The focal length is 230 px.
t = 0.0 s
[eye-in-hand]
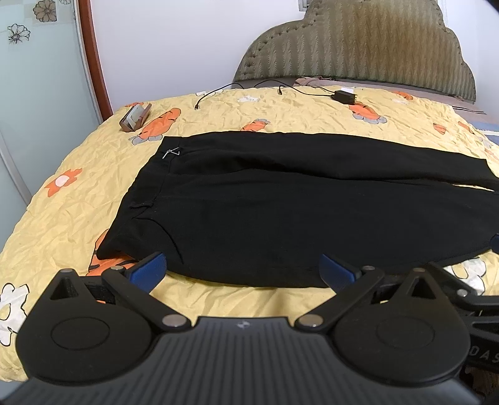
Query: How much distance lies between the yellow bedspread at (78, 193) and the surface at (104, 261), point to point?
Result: 21.8 centimeters
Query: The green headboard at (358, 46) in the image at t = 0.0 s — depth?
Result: 96.5 centimeters
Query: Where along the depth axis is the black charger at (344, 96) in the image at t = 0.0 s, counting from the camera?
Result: 64.2 centimeters
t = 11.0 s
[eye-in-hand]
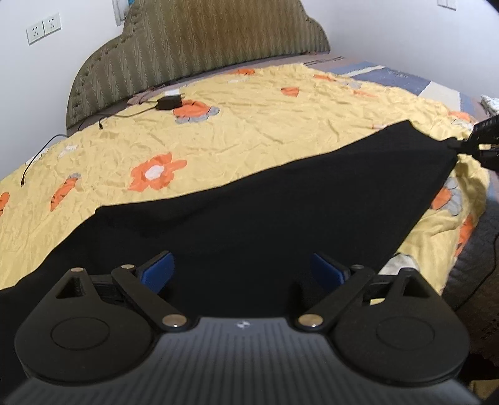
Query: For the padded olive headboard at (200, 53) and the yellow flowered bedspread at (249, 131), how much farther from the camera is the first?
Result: 65.9 centimeters
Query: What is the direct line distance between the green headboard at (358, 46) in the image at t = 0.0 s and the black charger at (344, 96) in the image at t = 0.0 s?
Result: 68.6 centimeters
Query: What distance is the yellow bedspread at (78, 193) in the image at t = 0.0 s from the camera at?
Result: 37.5 centimeters
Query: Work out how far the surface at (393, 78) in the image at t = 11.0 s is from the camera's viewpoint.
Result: 94.9 centimeters
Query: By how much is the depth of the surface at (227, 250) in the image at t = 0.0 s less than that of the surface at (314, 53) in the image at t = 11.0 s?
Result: 139.7 centimeters
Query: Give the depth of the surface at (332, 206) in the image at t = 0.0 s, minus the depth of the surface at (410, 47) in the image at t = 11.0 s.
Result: -89.9 centimeters
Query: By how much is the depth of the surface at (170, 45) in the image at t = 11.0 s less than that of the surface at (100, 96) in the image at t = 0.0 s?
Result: 14.1 centimeters
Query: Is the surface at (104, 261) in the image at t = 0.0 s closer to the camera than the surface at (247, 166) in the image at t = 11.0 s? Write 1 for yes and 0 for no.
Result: 1
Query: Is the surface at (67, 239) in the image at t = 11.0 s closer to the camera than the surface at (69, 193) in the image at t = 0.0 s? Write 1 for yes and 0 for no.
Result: 1
